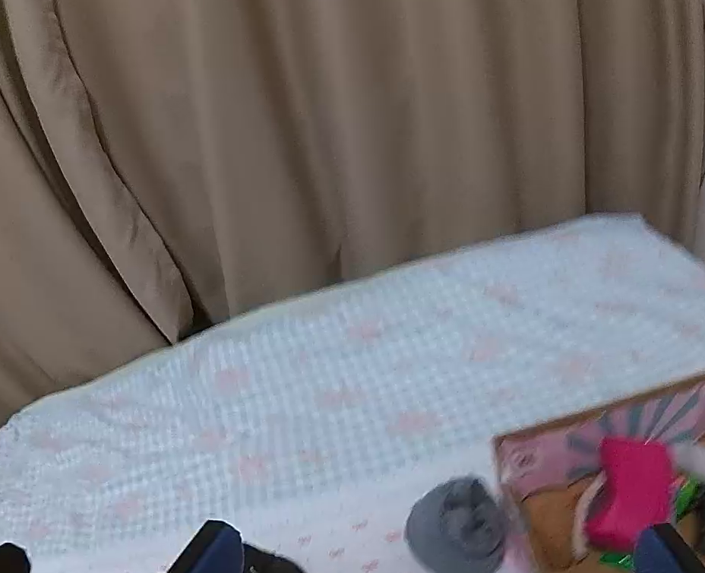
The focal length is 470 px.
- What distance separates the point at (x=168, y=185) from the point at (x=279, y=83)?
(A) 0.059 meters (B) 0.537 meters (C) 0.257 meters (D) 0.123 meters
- (C)
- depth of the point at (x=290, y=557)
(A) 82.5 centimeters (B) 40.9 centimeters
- (B)
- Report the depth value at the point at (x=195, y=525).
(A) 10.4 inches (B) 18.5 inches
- (B)
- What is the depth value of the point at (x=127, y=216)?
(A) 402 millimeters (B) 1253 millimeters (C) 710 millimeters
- (C)
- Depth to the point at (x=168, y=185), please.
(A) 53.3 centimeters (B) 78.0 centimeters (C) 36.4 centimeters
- (B)
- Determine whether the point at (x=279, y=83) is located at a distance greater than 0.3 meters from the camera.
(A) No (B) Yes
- (B)
